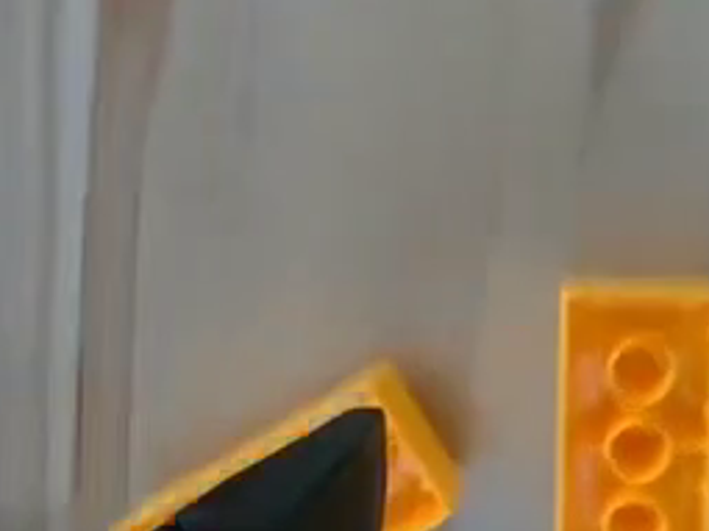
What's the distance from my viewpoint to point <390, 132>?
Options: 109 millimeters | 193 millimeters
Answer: 193 millimeters
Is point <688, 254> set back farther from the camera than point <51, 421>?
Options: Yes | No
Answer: No
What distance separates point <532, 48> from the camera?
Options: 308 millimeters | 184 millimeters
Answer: 184 millimeters
